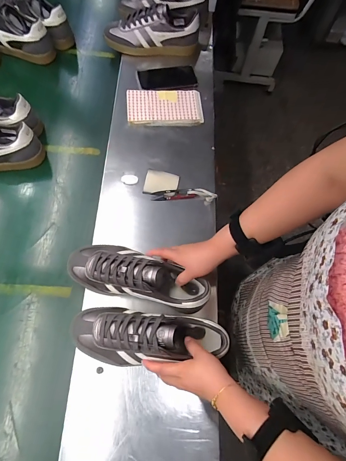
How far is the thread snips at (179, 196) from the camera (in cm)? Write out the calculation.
Edge pixels: (149, 193), (217, 197)
True size across the line of sight ≈ 15.6 cm
Size in pixels = √((217 − 149)² + (197 − 193)²) = 68 px
Focal length ≈ 280 px
Depth = focal length × true size / size in pixels = 280 × 15.6 / 68 = 64.2 cm
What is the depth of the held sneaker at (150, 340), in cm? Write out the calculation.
Edge pixels: (73, 336), (229, 337)
True size across the line of sight ≈ 26.9 cm
Size in pixels = √((229 − 73)² + (337 − 336)²) = 156 px
Depth = focal length × true size / size in pixels = 280 × 26.9 / 156 = 48.3 cm
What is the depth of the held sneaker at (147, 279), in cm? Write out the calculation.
Edge pixels: (68, 260), (210, 292)
True size across the line of sight ≈ 27.1 cm
Size in pixels = √((210 − 68)² + (292 − 260)²) = 146 px
Depth = focal length × true size / size in pixels = 280 × 27.1 / 146 = 52.0 cm
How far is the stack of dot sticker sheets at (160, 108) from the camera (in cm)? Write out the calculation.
Edge pixels: (126, 108), (202, 108)
True size across the line of sight ≈ 19.9 cm
Size in pixels = 202 − 126 = 76 px
Depth = focal length × true size / size in pixels = 280 × 19.9 / 76 = 73.3 cm
